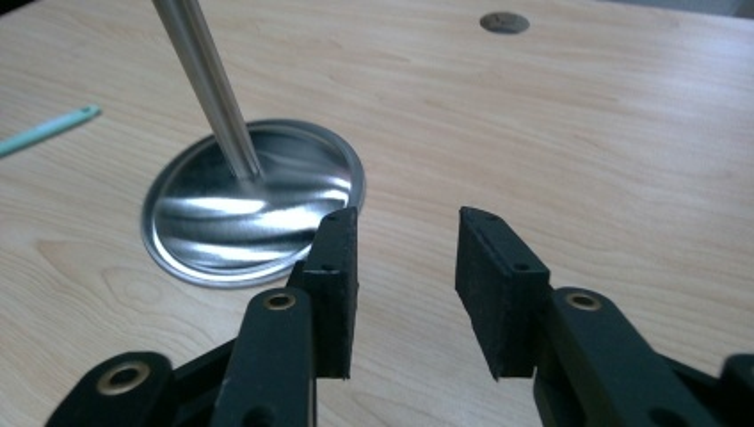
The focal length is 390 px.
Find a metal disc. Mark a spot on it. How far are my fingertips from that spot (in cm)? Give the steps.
Where the fingertips would meet: at (406, 236), depth ≈ 11.2 cm
Metal disc: at (228, 226), depth ≈ 23.5 cm
Forward = object depth - fingertip depth = 23.5 - 11.2 = 12.3 cm
Right of the fingertips ≈ -9.9 cm
Down from the fingertips ≈ 0.2 cm
Straight-line distance = sqrt(forward^2 + right^2 + down^2) = sqrt(12.3^2 + (-9.9)^2 + 0.2^2) = 15.8 cm
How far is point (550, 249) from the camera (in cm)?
22.1
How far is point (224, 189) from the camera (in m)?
0.247
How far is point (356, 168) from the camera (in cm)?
26.5
